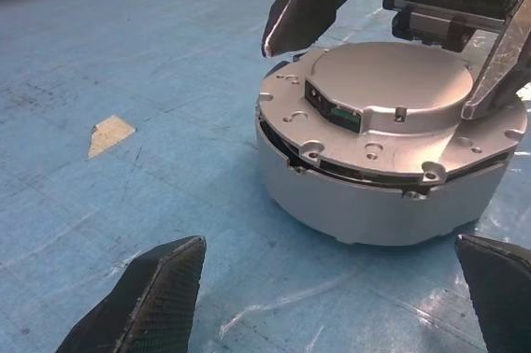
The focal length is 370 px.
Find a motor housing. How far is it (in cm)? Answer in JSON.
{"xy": [383, 190], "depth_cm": 10.4}
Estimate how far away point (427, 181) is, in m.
0.104
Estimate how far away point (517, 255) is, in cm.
7.8
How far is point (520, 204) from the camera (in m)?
0.153
